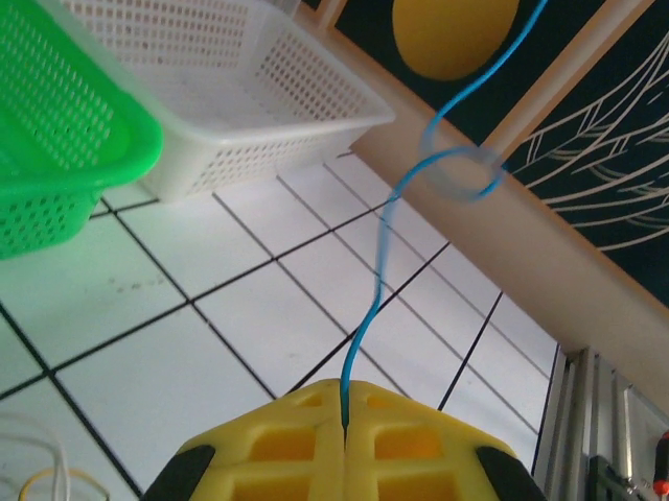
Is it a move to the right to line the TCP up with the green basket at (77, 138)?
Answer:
No.
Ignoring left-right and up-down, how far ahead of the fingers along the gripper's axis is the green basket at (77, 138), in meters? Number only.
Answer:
0.23
